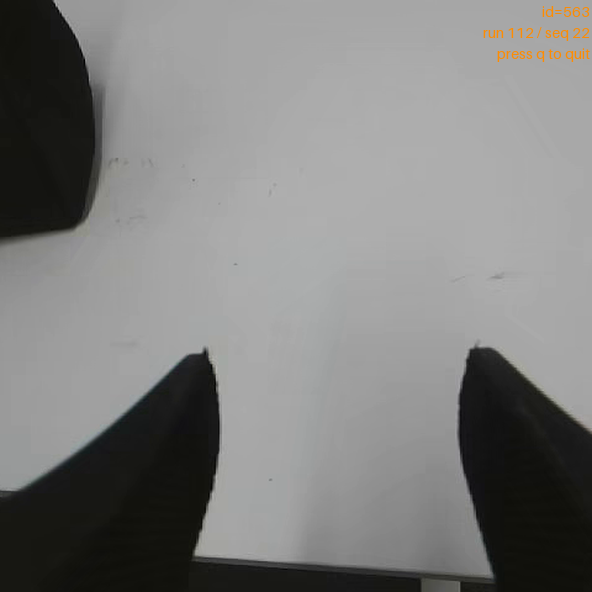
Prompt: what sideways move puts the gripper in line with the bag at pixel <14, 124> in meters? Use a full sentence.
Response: The lateral offset of the bag at pixel <14, 124> from the gripper fingertips is 0.183 m left.

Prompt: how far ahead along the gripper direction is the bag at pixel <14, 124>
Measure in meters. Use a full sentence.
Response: The approach-axis offset between the TCP and the bag at pixel <14, 124> is 0.258 m.

